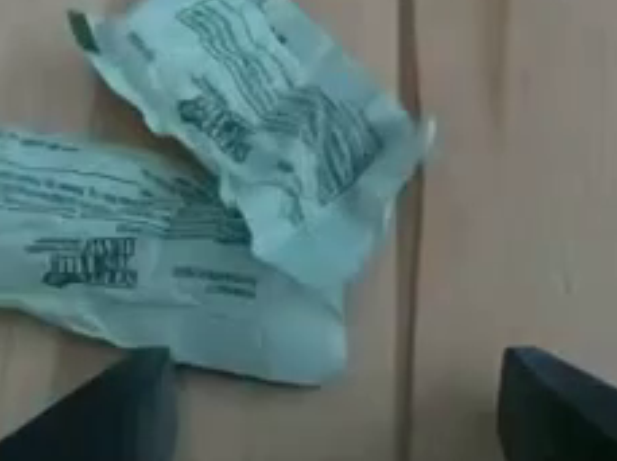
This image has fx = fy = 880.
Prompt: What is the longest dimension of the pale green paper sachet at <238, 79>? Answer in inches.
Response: Roughly 1.8 inches.

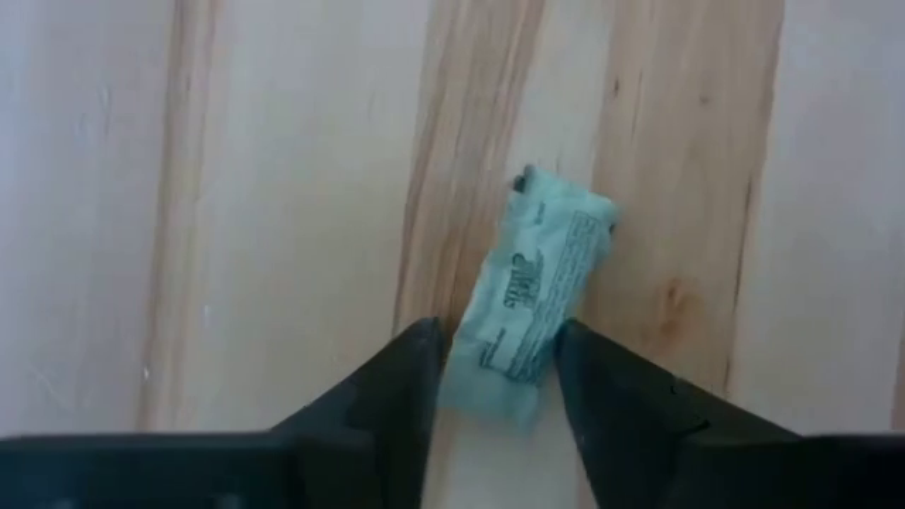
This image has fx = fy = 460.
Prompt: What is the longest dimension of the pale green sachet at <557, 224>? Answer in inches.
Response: Roughly 1.9 inches.

